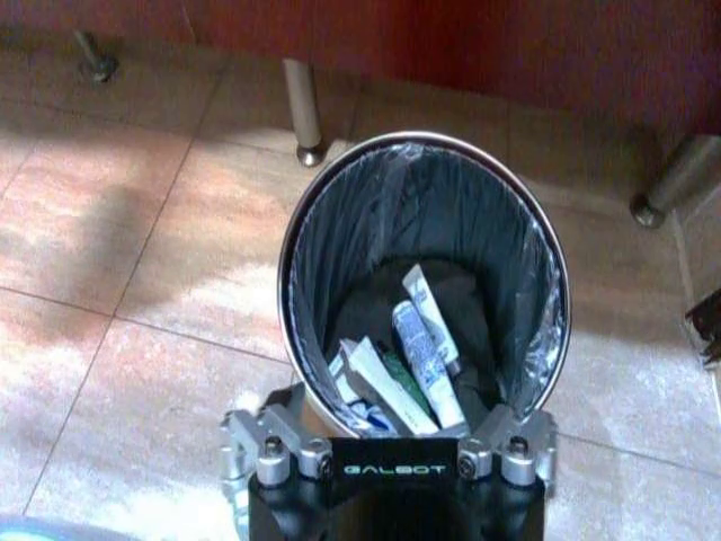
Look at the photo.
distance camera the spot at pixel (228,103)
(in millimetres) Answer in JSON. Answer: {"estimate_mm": 797}
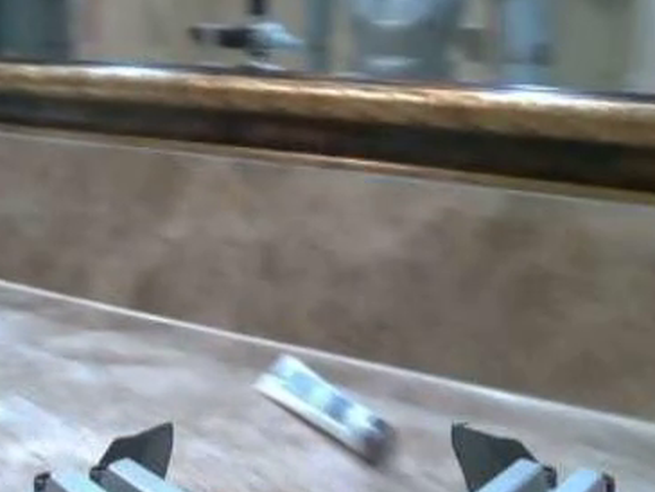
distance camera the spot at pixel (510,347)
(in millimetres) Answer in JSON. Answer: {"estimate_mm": 468}
